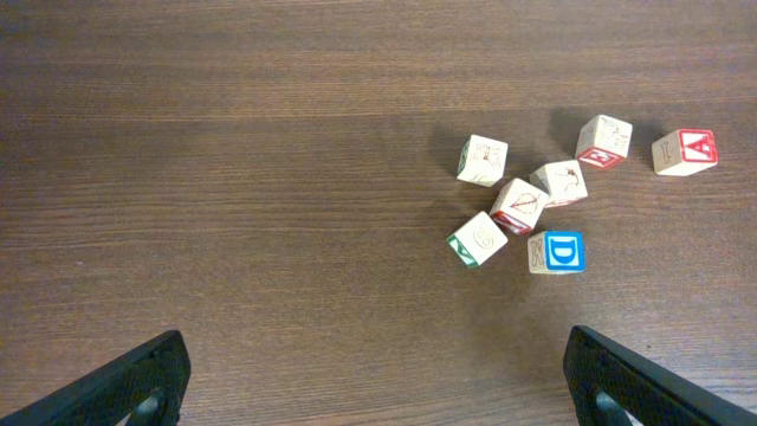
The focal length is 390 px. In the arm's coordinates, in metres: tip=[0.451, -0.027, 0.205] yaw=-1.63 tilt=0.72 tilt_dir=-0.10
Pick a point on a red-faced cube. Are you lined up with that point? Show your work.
Red-faced cube: at (606, 131)
Where the gripper would land if lowered straight down: (368, 326)
Error right in the image ≈ 0.194 m
Error up in the image ≈ 0.156 m
Image right, in the arm's axes = (cos(yaw), sin(yaw)) = (cos(-1.63), sin(-1.63)) = (-0.059, -0.998)
Image up, in the arm's axes = (-sin(yaw), cos(yaw)) = (0.998, -0.059)
Move = error right × image right + error up × image up = 0.194 × (-0.059, -0.998) + 0.156 × (0.998, -0.059) = (0.144, -0.203) m
Target = tip + move = (0.451, -0.027) + (0.144, -0.203) = (0.595, -0.230) m
Distance to move = √(0.144² + (-0.203)²) = 0.249 m
Lined up (within 0.02 m)? 0.249 ≥ 0.02, so no
